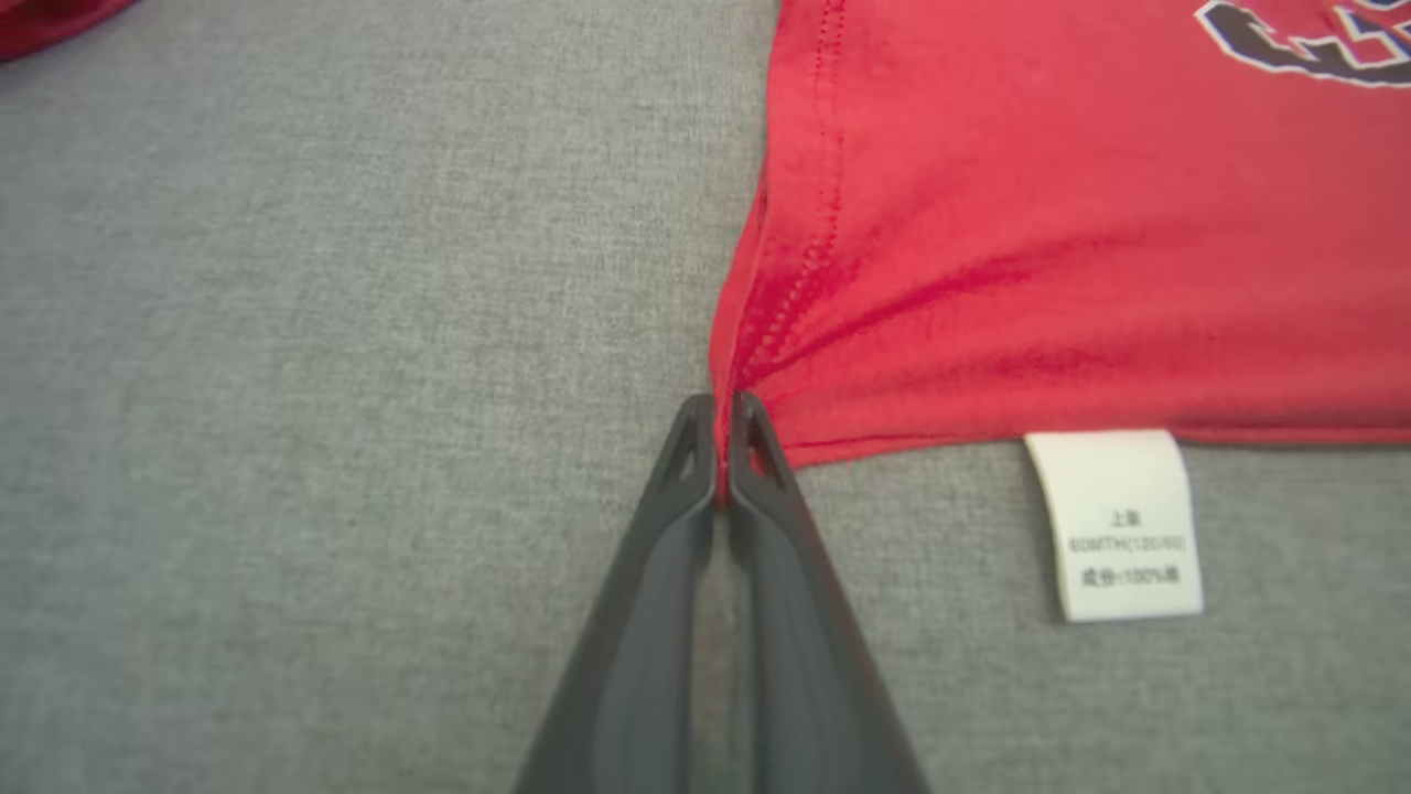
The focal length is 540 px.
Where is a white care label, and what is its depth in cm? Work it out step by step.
Position in the image: (1115, 524)
Opposite edges: (1103, 432), (1128, 620)
Span in the image = sqrt((1128 - 1103)^2 + (620 - 432)^2) = 190 px
Real span ≈ 3.3 cm
Distance from the camera = focal length * real span / span in the image = 540 * 3.3 / 190 = 9.4 cm
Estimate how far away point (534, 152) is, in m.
0.125
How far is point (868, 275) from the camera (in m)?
0.113
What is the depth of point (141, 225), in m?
0.114
